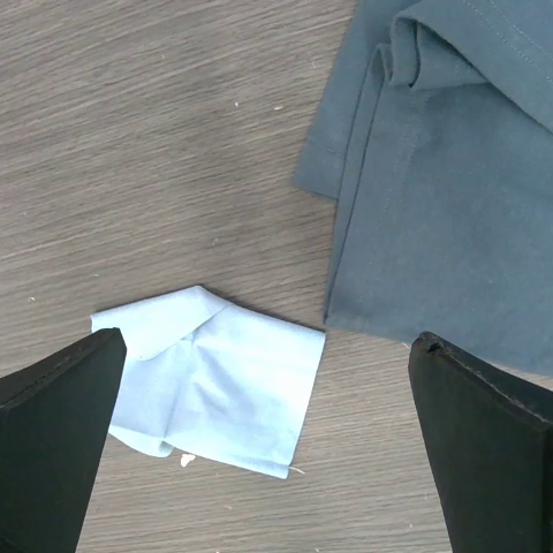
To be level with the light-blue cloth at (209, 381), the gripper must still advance 2.1 in.
